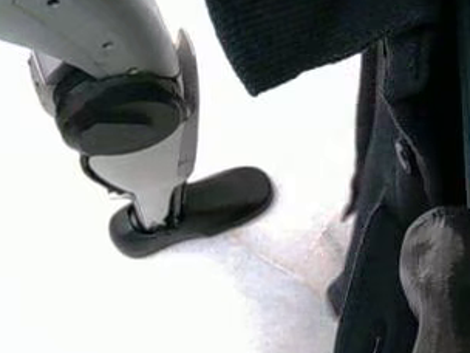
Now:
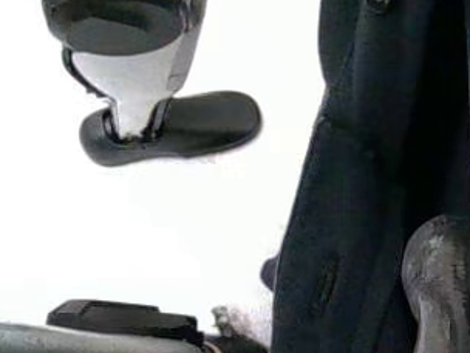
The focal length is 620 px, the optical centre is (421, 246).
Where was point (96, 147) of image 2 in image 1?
[126, 241]
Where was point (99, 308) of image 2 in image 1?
out of view
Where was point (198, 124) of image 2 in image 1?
[215, 203]
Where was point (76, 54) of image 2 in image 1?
[92, 159]
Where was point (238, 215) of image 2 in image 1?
[265, 281]
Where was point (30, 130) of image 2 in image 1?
[65, 237]
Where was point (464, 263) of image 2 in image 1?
moved
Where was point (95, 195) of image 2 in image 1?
[131, 286]
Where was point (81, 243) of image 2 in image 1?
[124, 332]
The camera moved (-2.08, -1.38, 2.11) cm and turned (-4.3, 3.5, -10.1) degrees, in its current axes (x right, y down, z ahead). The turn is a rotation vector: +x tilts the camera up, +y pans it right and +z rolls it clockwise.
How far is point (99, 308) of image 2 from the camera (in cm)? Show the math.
In image 1: out of view, so can't triangulate
Depth by eye ≈ 31.3 cm
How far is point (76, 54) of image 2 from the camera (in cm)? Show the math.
In image 1: (92, 159)
Lens distortion: too large to triangulate
Depth by eye ≈ 36.4 cm
